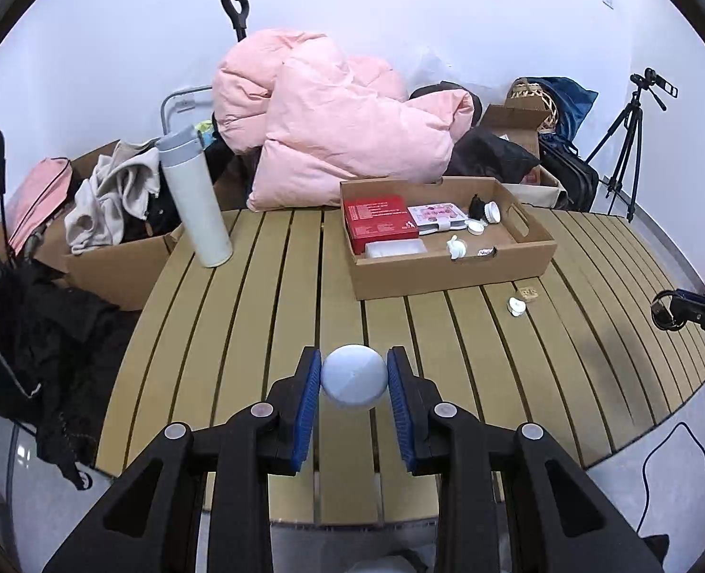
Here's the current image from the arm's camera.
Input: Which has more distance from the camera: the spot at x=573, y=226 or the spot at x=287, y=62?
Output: The spot at x=573, y=226.
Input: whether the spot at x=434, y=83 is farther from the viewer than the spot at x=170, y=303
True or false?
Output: True
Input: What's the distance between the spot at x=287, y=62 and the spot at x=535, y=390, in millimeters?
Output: 657 mm
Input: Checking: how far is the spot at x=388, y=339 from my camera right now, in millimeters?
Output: Depth: 345 mm.
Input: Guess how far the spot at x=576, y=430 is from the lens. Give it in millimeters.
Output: Approximately 238 mm.
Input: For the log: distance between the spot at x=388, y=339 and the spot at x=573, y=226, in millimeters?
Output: About 525 mm, straight-line.
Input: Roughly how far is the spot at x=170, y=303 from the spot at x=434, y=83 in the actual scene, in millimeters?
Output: Looks like 993 mm.
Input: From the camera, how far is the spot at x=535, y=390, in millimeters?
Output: The depth is 283 mm.
